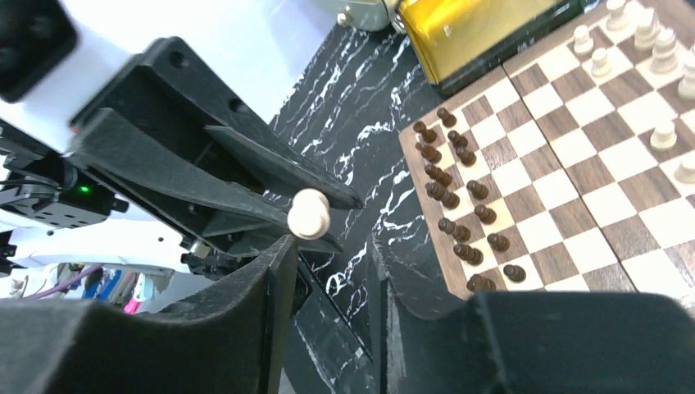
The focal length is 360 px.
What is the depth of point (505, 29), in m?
0.432
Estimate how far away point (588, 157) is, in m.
0.313
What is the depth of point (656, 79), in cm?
30.0
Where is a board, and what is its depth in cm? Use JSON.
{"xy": [560, 250], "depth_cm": 30.5}
